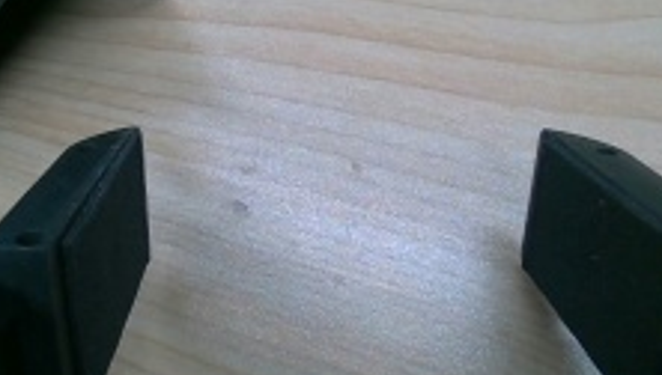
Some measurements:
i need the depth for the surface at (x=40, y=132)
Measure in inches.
4.9 in
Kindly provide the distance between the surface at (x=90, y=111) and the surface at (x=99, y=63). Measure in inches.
0.5 in
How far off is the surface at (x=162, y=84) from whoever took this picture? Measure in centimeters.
13.0 cm
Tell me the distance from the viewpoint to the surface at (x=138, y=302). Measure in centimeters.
10.9 cm
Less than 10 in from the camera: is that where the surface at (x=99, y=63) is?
yes
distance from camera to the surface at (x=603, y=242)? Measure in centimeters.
8.2 cm
